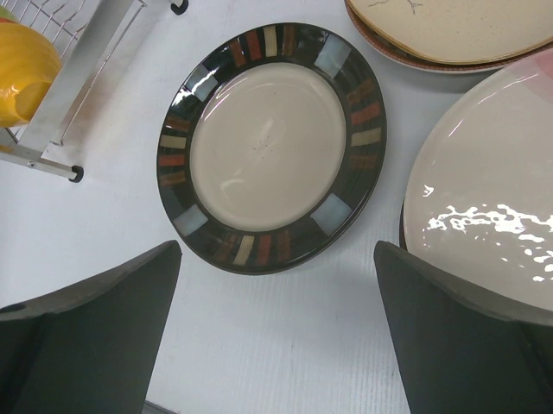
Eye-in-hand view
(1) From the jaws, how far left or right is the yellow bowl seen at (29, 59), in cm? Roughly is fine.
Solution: 27 cm left
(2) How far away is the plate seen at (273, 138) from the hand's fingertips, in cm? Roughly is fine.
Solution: about 17 cm
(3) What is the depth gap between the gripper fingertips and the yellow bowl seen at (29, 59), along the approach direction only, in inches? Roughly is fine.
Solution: about 10 in
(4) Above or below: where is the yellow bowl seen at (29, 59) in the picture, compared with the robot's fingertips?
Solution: above
